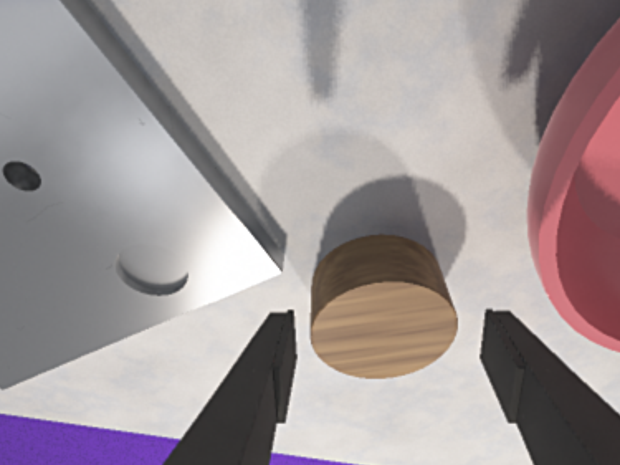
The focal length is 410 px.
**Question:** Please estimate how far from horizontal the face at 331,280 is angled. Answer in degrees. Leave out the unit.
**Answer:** 90

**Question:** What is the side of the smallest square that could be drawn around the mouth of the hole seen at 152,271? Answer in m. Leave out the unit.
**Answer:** 0.03

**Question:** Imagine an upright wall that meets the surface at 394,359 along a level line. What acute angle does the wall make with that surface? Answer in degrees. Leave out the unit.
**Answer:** 90

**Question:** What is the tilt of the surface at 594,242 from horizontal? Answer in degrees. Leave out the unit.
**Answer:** 35

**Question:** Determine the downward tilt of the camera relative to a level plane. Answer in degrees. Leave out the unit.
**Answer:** 53

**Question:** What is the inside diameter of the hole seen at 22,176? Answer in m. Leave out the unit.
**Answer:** 0.01

